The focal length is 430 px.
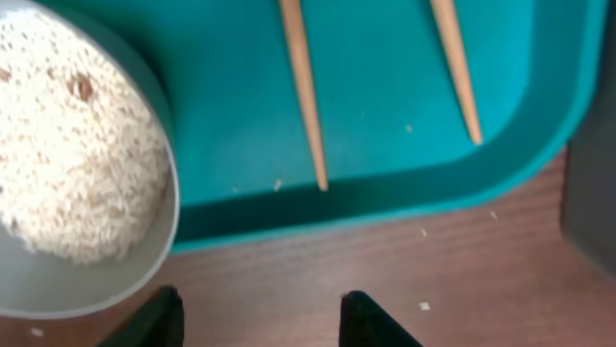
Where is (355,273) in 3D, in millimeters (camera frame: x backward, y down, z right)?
(-219, 49, 23)

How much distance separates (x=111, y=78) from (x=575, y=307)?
24.8cm

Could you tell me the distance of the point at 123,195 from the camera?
0.16 meters

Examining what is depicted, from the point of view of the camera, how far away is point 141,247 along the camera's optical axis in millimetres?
160

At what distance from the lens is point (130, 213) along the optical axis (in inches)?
6.39

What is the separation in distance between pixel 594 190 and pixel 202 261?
0.566 ft

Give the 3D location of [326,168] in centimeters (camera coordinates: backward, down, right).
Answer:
(-18.3, -0.2, 0.7)

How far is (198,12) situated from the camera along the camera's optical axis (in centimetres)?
14.9

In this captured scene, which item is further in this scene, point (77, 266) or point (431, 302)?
point (431, 302)

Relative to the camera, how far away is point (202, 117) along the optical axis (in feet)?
0.56

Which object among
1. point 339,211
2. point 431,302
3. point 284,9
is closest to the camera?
point 284,9

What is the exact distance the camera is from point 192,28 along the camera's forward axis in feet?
0.50

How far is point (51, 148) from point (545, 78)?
0.19 metres

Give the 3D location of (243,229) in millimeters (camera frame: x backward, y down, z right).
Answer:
(-181, 24, -28)

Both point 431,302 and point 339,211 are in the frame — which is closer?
point 339,211

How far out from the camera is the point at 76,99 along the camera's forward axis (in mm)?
151

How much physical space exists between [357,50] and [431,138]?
0.05m

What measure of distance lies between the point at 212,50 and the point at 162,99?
2.9cm

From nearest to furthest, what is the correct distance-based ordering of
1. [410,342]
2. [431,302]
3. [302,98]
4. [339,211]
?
[410,342] < [302,98] < [339,211] < [431,302]

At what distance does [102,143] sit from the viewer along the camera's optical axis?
0.16 meters

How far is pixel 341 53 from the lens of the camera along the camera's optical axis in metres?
0.16

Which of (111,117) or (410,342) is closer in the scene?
(410,342)
